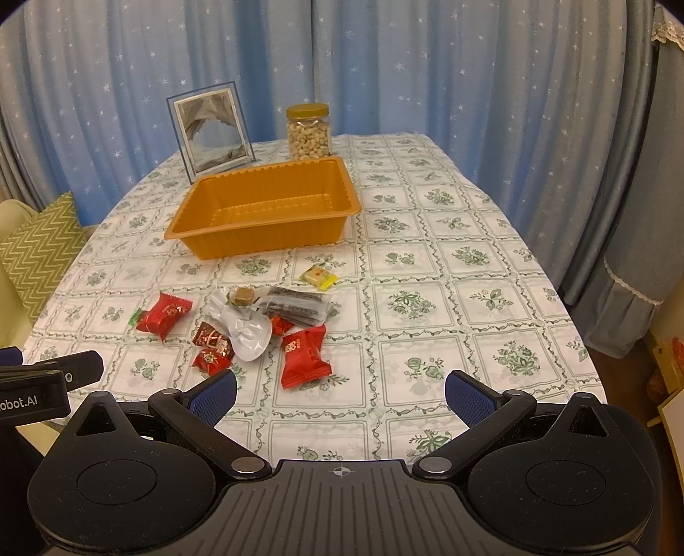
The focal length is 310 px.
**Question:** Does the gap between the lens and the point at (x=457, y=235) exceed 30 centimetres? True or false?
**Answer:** True

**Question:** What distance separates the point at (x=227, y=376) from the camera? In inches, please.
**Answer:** 4.6 inches

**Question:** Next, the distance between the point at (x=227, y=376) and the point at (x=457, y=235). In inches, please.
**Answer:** 16.5 inches

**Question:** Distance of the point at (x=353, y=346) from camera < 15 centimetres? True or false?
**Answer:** False

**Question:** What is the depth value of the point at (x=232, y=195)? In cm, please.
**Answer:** 54.2 centimetres

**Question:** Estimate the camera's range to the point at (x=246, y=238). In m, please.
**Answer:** 0.416 metres

